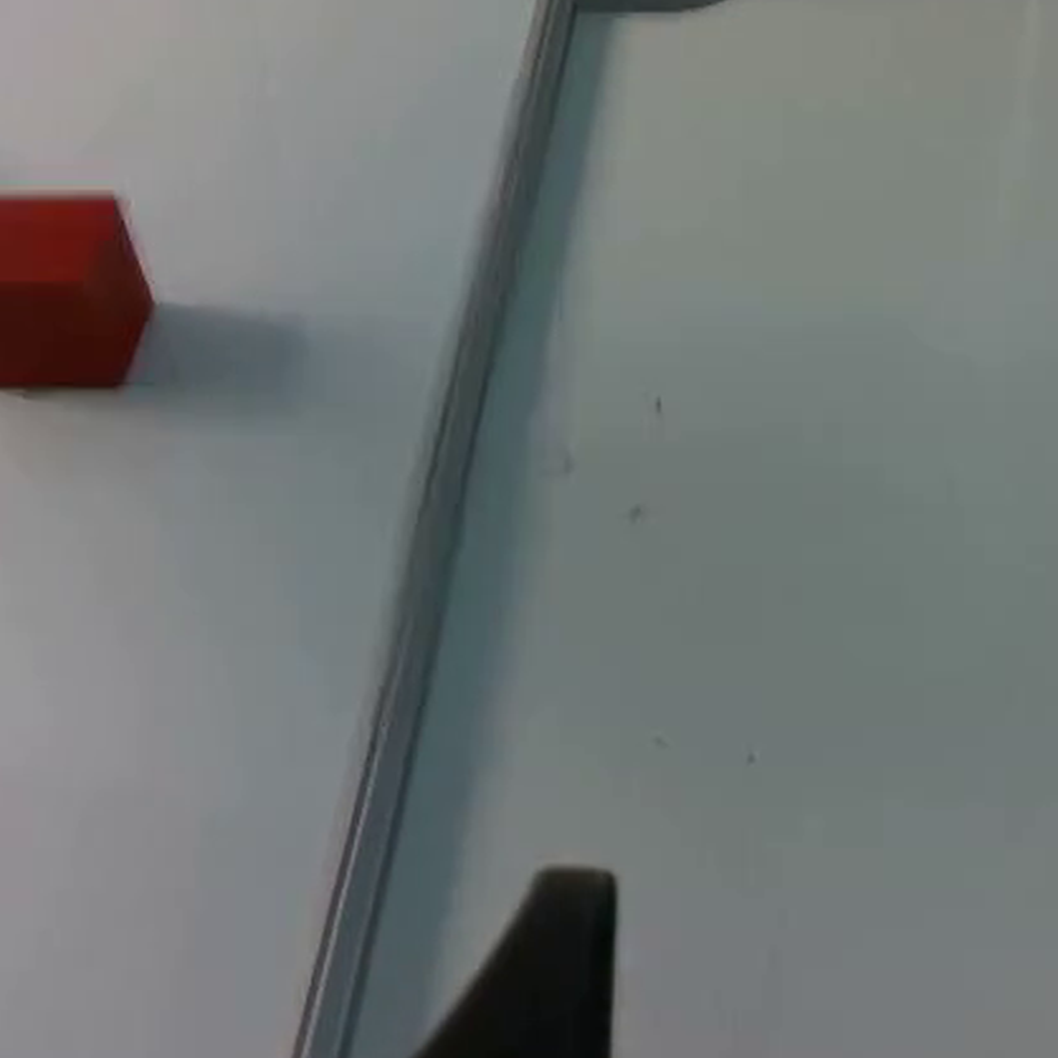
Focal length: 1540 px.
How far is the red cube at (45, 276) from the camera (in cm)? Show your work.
Actual size ≈ 6.7 cm
Endpoints: (45, 193), (45, 388)
Size in the image = 388 − 193 = 195 px
Depth = focal length × actual size / size in the image = 1540 × 6.7 / 195 = 52.9 cm
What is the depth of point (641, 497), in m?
0.519
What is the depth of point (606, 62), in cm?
69.5
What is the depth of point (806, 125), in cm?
65.8
